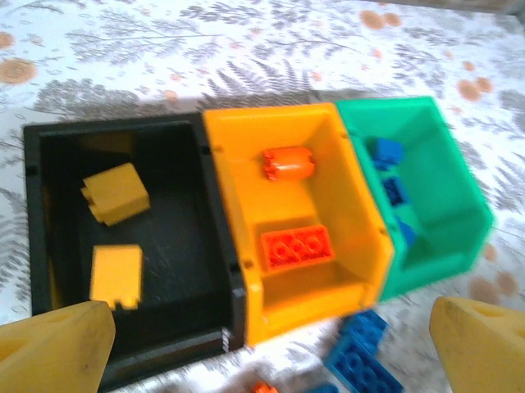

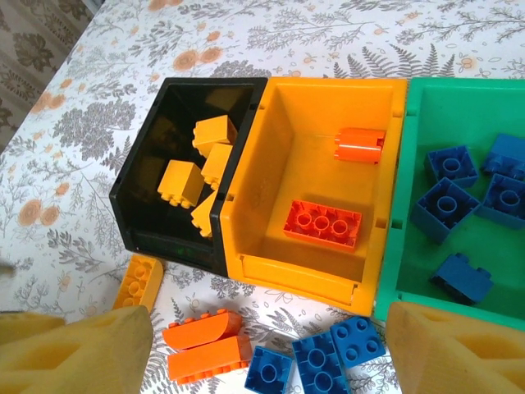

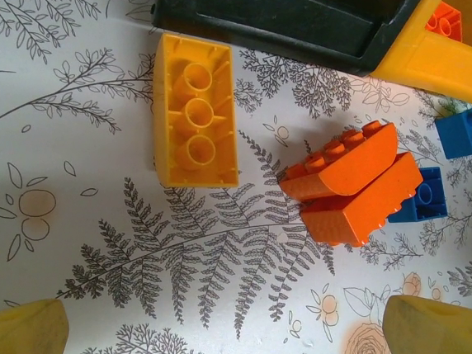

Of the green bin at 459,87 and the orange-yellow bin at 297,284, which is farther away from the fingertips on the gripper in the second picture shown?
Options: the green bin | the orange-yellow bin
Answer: the green bin
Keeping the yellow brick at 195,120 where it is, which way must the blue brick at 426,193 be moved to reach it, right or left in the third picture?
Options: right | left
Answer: left
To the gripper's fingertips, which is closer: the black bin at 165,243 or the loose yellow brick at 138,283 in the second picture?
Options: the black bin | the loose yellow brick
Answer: the black bin
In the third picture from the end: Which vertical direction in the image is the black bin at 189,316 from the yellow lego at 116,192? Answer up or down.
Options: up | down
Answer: down
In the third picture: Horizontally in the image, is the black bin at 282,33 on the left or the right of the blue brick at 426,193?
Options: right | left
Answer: left
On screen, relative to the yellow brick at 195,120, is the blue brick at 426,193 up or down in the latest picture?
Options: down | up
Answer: down
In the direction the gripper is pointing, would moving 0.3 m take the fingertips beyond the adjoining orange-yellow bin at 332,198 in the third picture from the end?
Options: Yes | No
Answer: Yes
